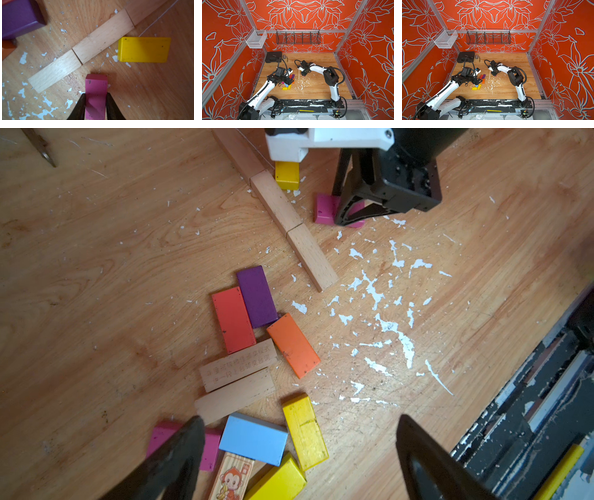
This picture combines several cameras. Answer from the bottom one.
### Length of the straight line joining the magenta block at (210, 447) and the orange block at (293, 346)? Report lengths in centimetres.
~12 centimetres.

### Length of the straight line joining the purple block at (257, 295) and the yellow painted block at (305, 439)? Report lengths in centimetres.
~15 centimetres.

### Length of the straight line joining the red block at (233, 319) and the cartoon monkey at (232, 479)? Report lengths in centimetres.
~14 centimetres.

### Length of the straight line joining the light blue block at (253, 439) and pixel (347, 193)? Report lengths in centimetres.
~24 centimetres.

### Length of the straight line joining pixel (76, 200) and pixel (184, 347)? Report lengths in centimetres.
~19 centimetres.

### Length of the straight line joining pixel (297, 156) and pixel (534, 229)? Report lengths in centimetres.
~39 centimetres.

